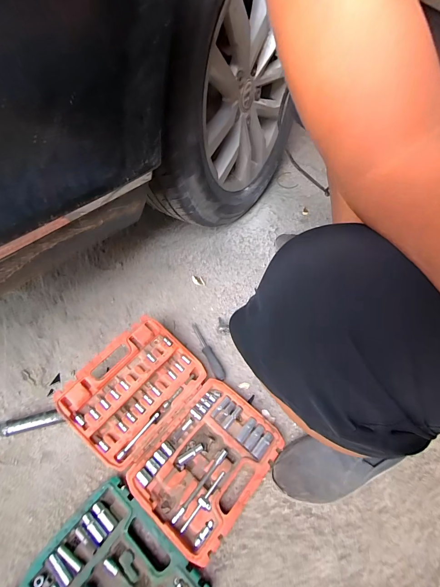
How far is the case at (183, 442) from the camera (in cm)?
55.2
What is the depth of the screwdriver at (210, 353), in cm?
66.2
